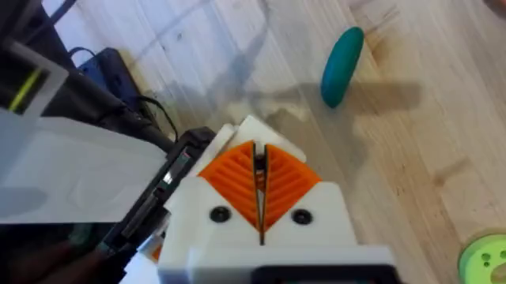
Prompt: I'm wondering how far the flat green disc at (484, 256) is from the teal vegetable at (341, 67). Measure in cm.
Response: 27.8 cm.

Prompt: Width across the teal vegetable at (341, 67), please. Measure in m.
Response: 0.032 m.

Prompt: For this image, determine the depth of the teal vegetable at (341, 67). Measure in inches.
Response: 12.5 in.

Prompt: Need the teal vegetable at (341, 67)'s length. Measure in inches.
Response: 3.6 in.

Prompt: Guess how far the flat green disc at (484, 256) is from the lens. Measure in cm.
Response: 33.6 cm.

